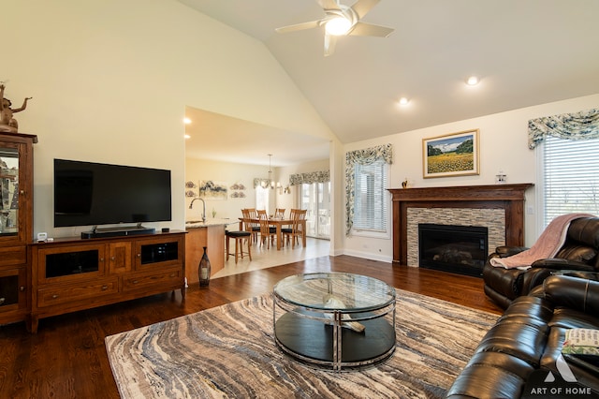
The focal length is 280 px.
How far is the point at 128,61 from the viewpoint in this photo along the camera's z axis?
3396 mm

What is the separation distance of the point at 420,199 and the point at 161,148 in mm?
4324

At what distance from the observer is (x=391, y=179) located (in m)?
5.57

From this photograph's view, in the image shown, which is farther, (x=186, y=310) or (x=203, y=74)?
(x=203, y=74)

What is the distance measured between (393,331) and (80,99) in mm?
3954

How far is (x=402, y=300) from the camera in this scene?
327 cm

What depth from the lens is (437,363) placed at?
197 centimetres

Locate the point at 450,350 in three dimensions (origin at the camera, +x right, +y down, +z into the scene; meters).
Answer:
(1.18, 1.18, 2.14)

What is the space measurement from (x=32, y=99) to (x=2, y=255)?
1572 mm

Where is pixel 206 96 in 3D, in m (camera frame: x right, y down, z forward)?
(-1.36, -1.50, 4.04)

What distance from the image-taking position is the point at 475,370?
3.84ft

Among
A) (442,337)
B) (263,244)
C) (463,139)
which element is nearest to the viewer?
(442,337)

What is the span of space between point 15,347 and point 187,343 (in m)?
1.38

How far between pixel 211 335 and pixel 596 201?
4.84 meters

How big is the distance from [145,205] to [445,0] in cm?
422

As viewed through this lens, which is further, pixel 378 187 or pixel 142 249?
pixel 378 187

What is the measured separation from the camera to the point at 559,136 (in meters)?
3.74

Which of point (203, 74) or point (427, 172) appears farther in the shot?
point (427, 172)

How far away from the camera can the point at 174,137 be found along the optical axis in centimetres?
374

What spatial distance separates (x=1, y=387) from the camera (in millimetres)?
1745

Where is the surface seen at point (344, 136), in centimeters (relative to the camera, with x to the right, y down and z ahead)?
(100, -139, 606)

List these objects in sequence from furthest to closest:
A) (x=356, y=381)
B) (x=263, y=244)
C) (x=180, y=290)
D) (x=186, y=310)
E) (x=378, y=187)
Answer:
(x=263, y=244) → (x=378, y=187) → (x=180, y=290) → (x=186, y=310) → (x=356, y=381)

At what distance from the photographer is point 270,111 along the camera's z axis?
4.82 m
